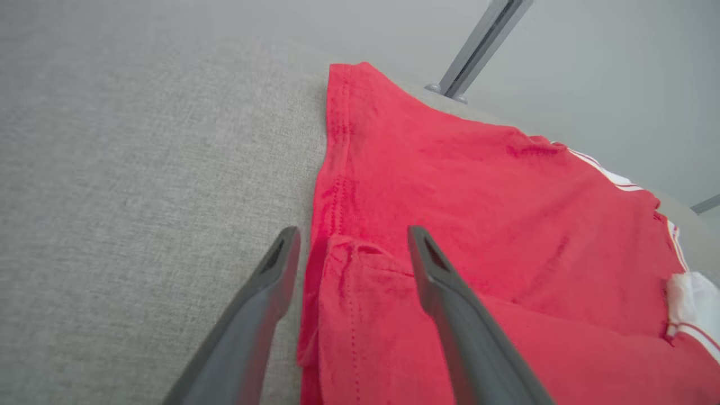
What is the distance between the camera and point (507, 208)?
About 8.4 in
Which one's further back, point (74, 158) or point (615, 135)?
Point (615, 135)
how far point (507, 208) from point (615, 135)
About 31.3 in
